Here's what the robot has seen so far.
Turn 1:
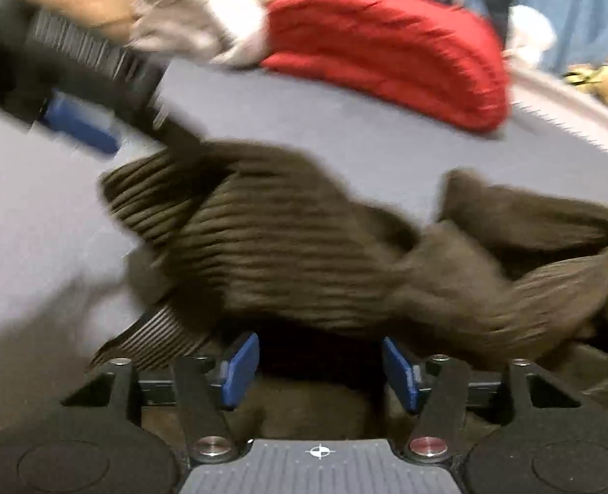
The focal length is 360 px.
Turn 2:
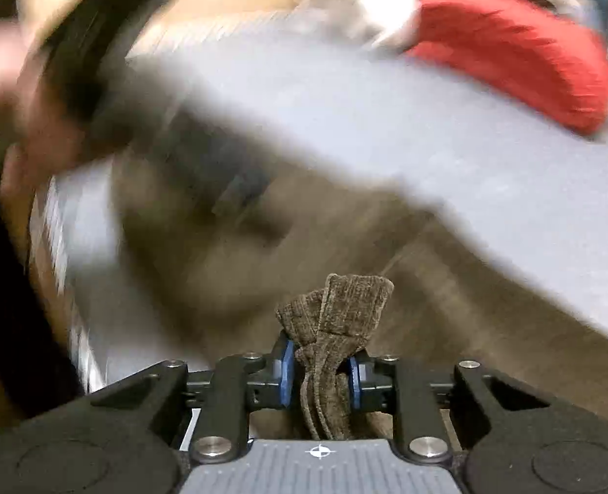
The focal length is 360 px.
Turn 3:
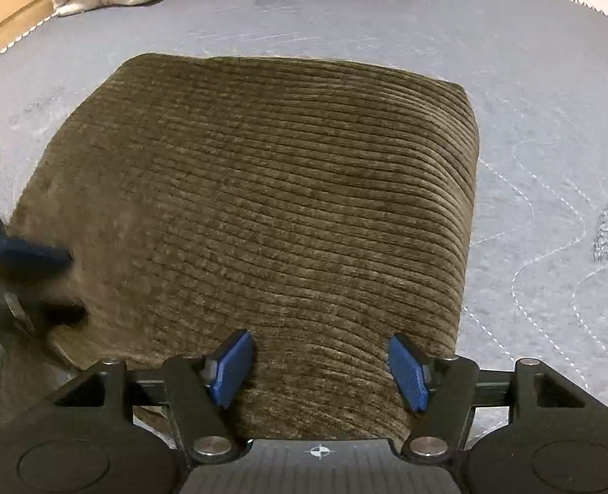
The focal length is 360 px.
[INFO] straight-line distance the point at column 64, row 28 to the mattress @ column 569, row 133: 1.237m
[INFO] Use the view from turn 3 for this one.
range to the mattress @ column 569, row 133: 0.347m
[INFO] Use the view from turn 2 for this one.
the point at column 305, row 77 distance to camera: 0.704m
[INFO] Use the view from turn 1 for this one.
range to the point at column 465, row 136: 0.720m
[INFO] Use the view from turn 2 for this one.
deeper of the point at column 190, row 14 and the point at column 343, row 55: The point at column 190, row 14
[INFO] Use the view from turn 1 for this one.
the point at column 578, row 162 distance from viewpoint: 0.756m
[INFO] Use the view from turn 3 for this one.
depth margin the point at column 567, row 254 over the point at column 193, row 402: 0.178m
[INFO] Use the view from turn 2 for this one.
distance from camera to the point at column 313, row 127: 0.522m
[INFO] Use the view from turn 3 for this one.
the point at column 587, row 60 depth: 0.485m
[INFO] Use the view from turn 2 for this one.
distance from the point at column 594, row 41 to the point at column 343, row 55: 0.744m
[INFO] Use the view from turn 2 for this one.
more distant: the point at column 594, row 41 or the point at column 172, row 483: The point at column 594, row 41
